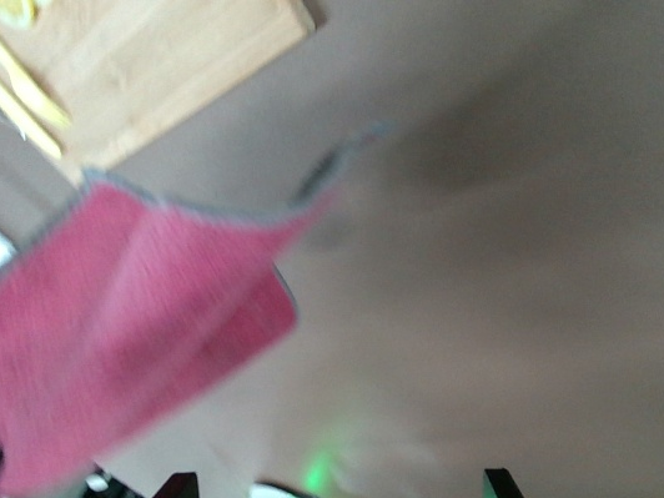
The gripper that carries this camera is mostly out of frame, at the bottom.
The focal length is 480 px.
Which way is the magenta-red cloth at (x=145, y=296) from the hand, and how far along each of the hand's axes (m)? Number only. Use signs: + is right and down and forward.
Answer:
[-0.104, -0.053, +0.086]
